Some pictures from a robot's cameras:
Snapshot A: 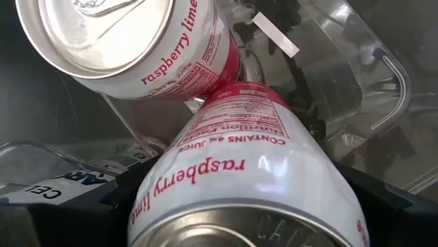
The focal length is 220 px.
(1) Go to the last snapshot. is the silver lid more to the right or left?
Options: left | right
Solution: left
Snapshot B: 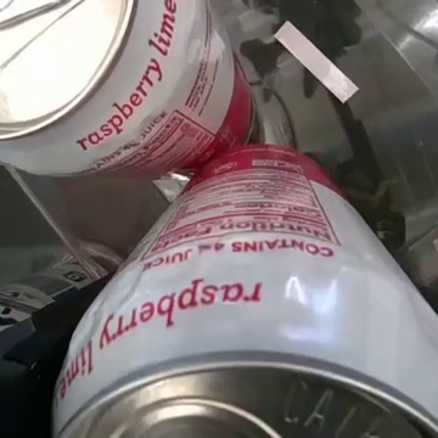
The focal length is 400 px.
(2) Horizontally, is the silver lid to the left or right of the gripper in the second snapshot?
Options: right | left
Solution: left
